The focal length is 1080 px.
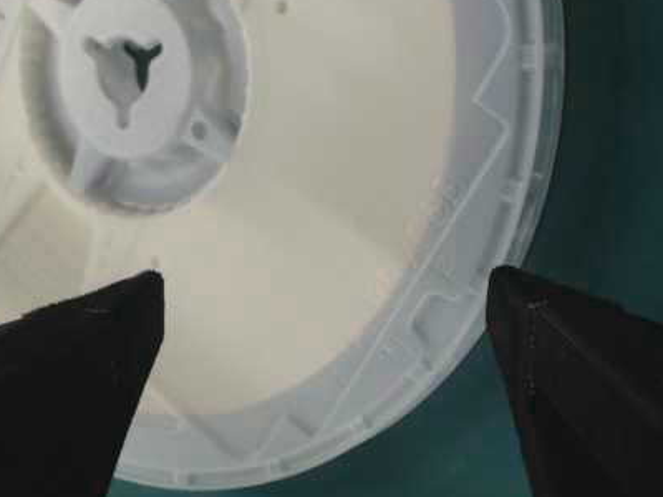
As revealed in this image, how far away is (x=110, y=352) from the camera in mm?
138

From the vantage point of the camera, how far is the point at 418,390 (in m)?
0.20

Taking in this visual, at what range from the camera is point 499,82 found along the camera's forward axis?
0.610 feet

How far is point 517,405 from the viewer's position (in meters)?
0.15

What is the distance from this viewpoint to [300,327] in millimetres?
216

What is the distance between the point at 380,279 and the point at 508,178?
3.3cm

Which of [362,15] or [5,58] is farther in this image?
[5,58]

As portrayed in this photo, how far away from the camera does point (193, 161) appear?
0.22m

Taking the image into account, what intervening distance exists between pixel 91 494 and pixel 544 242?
3.66 inches

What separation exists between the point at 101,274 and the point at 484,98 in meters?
0.10

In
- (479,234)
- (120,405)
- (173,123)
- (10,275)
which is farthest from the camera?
(10,275)

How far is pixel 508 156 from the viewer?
0.19 meters

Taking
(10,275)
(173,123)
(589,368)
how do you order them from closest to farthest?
(589,368) < (173,123) < (10,275)

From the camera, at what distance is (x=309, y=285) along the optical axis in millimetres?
213

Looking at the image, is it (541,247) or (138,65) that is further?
(138,65)

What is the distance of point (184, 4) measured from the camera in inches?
8.60

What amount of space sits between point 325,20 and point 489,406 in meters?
0.08

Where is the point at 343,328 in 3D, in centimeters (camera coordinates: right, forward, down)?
(0.2, 21.0, 1.6)

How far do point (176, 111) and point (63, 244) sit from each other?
45mm

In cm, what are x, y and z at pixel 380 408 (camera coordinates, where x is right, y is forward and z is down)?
(0.9, 20.4, 3.0)

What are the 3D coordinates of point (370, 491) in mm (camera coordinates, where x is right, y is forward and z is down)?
(8, 217, 49)

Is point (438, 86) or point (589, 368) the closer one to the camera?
point (589, 368)

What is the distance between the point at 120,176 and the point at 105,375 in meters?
0.10
